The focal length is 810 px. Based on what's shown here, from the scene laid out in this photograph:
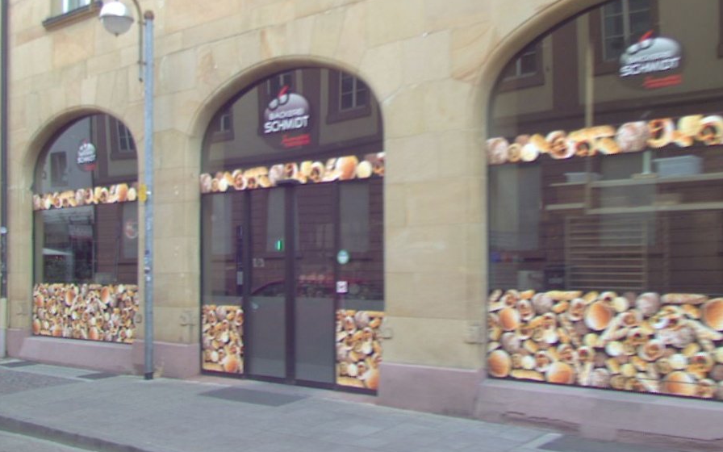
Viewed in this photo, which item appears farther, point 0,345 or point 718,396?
point 0,345

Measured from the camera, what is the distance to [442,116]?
307 inches

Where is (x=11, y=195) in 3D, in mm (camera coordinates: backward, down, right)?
(-12629, -482, -5636)

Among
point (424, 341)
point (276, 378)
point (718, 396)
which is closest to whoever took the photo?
point (718, 396)

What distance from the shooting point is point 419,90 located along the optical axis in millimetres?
7914

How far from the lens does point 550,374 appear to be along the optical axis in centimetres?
720

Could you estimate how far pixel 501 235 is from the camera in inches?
312

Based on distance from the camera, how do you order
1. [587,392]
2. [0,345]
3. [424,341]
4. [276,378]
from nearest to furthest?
[587,392], [424,341], [276,378], [0,345]

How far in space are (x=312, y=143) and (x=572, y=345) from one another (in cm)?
374

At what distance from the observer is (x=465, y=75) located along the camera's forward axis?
7.64 m

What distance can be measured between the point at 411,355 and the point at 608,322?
190cm

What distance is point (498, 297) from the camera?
7580 mm

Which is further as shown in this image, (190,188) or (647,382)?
(190,188)

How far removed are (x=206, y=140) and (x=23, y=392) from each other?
3.80 m

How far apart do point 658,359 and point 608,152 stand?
5.65 ft

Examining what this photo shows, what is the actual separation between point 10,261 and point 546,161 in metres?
9.06

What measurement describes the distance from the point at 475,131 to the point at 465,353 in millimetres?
2005

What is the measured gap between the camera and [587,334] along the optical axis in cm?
705

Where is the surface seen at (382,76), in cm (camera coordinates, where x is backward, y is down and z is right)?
(-823, -147, 20)

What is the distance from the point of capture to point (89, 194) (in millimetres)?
11625

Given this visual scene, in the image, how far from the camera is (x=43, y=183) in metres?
12.9

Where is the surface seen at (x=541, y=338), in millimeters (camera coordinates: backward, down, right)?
(-7282, 980, 1602)

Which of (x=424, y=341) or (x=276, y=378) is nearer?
(x=424, y=341)
